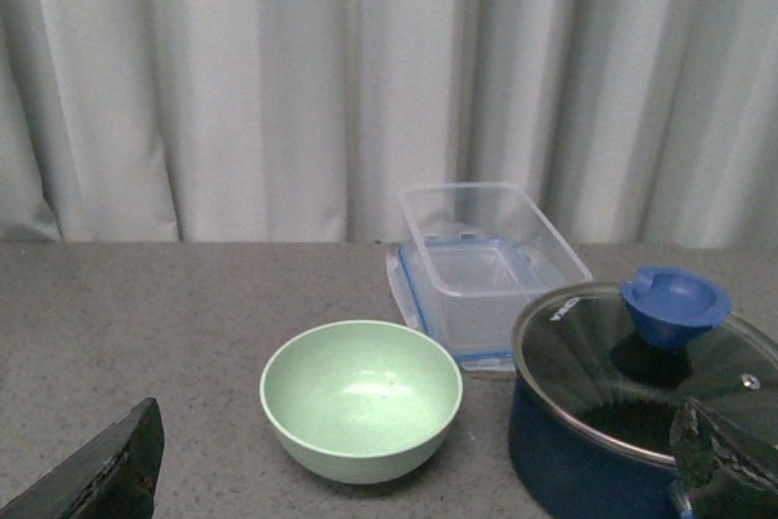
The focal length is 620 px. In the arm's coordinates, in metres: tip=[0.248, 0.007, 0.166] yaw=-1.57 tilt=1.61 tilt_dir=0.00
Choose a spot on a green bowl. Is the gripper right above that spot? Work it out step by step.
Green bowl: at (362, 400)
Where the gripper would land: below the image
Error right in the image ≈ -0.009 m
Error up in the image ≈ 0.285 m
Image right, in the arm's axes = (cos(yaw), sin(yaw)) = (cos(-1.57), sin(-1.57)) = (0.001, -1.000)
Image up, in the arm's axes = (-sin(yaw), cos(yaw)) = (1.000, 0.001)
Move = error right · image right + error up · image up = -0.009 · (0.001, -1.000) + 0.285 · (1.000, 0.001) = (0.285, 0.009) m
Goal = tip + move = (0.248, 0.007) + (0.285, 0.009) = (0.533, 0.016) m
Length of the move = √(0.285² + 0.009²) = 0.285 m
Lined up (within 0.02 m)? 0.285 ≥ 0.02, so no
